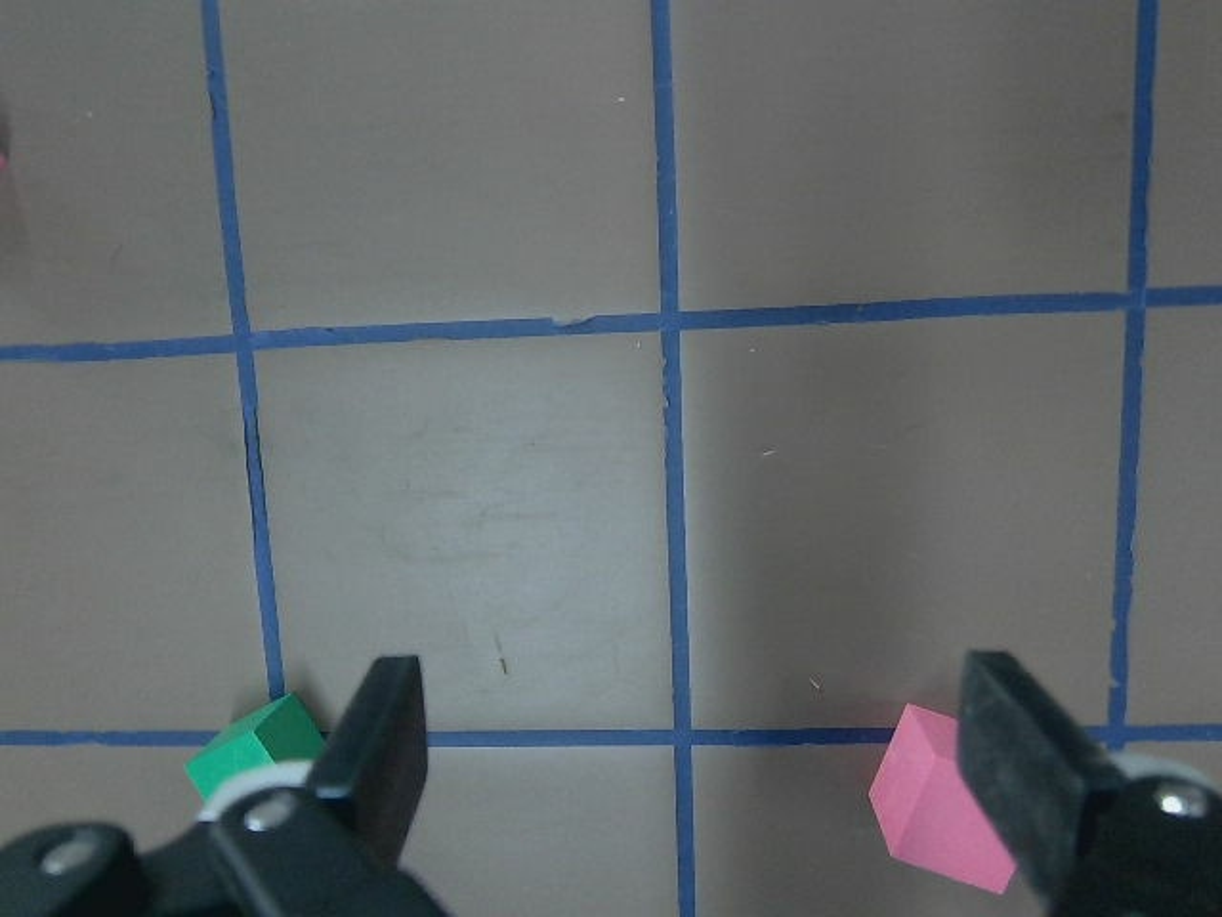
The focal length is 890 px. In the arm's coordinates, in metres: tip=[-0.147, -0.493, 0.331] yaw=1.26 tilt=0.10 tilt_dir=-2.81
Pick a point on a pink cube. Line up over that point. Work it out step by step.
Pink cube: pixel (936, 826)
Spot straight below the gripper: (698, 449)
Error right in the picture ≈ 0.118 m
Error up in the picture ≈ -0.185 m
Picture right, in the arm's axes = (cos(yaw), sin(yaw)) = (cos(1.26), sin(1.26)) = (0.306, 0.952)
Picture up, in the arm's axes = (-sin(yaw), cos(yaw)) = (-0.952, 0.306)
Move = error right * picture right + error up * picture up = 0.118 * (0.306, 0.952) + (-0.185) * (-0.952, 0.306) = (0.212, 0.056) m
Target = tip + move = (-0.147, -0.493) + (0.212, 0.056) = (0.065, -0.437) m
Distance to move = sqrt(0.212^2 + 0.056^2) = 0.219 m
Lined up to begin with (within 0.02 m)? 0.219 >= 0.02, so no
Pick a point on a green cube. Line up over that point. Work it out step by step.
Green cube: pixel (277, 734)
Spot straight below the gripper: (698, 449)
Error right in the picture ≈ -0.237 m
Error up in the picture ≈ -0.158 m
Picture right, in the arm's axes = (cos(yaw), sin(yaw)) = (cos(1.26), sin(1.26)) = (0.306, 0.952)
Picture up, in the arm's axes = (-sin(yaw), cos(yaw)) = (-0.952, 0.306)
Move = error right * picture right + error up * picture up = -0.237 * (0.306, 0.952) + (-0.158) * (-0.952, 0.306) = (0.078, -0.274) m
Target = tip + move = (-0.147, -0.493) + (0.078, -0.274) = (-0.069, -0.767) m
Distance to move = sqrt(0.078^2 + (-0.274)^2) = 0.285 m
Lined up to begin with (within 0.02 m)? 0.285 >= 0.02, so no
